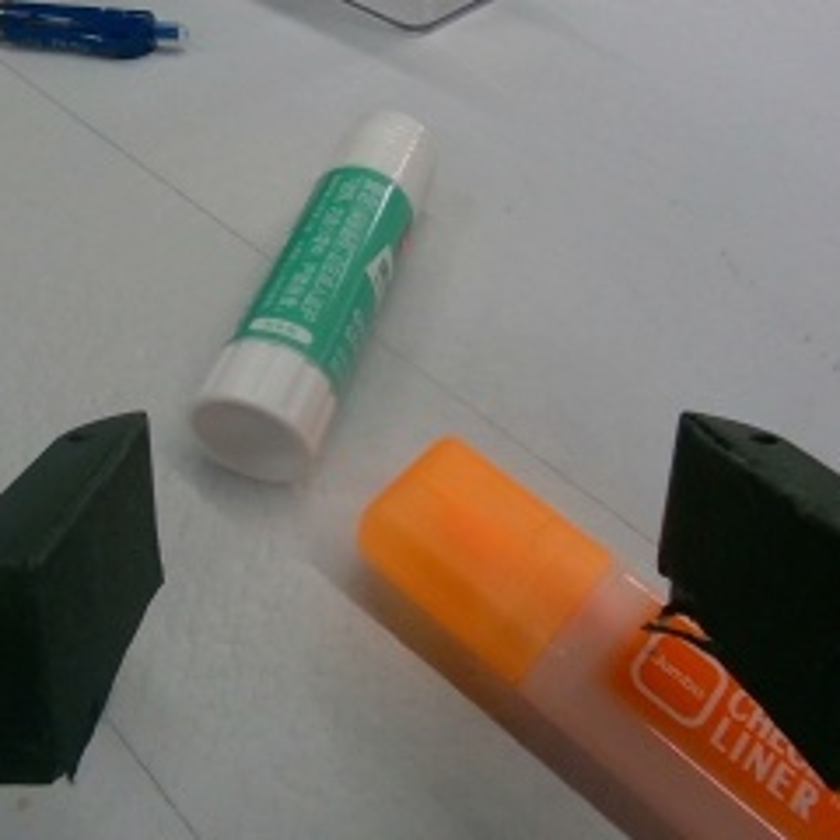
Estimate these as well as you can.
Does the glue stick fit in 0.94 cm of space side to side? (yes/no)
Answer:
no
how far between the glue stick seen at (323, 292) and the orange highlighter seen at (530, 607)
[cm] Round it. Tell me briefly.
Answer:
Estimated: 7 cm.
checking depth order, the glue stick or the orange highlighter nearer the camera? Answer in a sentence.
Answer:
The closer one is the orange highlighter.
